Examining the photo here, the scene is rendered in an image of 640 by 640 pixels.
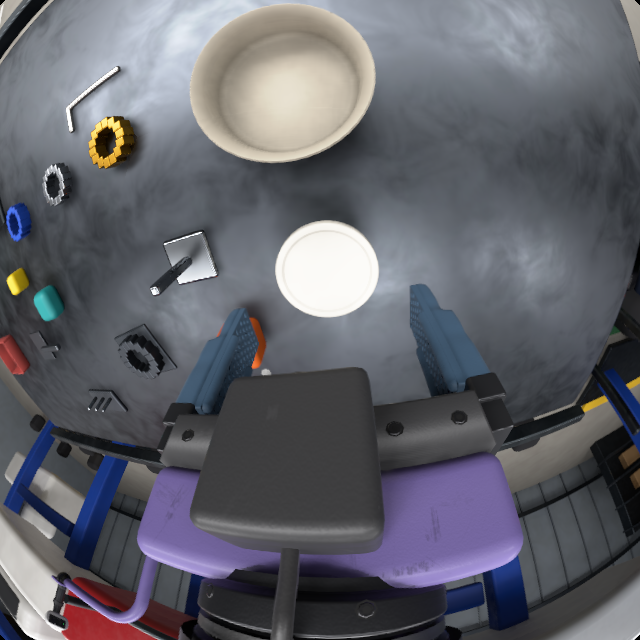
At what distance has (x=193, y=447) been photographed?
68 mm

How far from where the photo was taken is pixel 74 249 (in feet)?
0.791

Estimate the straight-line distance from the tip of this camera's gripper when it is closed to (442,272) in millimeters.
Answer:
159

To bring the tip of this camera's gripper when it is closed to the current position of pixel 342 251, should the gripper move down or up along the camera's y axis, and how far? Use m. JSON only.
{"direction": "up", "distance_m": 0.049}

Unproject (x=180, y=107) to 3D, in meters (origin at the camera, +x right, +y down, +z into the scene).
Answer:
(-0.125, -0.191, 0.167)

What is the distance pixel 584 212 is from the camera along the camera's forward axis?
7.55 inches

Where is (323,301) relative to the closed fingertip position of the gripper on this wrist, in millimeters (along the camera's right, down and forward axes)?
(-3, -13, 63)

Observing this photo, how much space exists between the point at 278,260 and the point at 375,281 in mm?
77

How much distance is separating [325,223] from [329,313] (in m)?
0.076

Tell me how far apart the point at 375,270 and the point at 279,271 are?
0.074 meters

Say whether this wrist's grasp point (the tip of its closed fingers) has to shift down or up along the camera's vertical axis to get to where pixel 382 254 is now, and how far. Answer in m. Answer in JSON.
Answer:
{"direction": "up", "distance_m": 0.060}

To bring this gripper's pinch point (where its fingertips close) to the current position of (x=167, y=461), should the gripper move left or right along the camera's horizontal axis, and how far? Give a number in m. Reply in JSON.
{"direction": "left", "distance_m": 0.051}

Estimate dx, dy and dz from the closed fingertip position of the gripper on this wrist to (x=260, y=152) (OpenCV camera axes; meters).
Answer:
(-0.048, -0.117, 0.005)

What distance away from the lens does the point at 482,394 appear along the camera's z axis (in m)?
0.074

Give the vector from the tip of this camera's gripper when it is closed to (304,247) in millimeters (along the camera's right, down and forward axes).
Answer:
(-17, -52, 38)

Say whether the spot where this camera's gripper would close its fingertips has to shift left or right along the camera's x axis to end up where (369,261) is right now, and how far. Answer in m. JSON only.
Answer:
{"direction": "right", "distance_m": 0.032}

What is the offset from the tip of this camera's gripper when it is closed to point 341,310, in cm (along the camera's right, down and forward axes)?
(1.2, -0.6, 6.6)

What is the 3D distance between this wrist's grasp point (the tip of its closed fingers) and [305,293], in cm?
6.5

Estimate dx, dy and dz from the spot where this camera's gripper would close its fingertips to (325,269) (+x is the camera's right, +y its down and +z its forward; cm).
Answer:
(-0.1, -3.7, 4.8)

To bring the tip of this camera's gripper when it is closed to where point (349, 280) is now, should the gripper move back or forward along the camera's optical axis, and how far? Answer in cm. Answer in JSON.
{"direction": "forward", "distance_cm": 5.2}
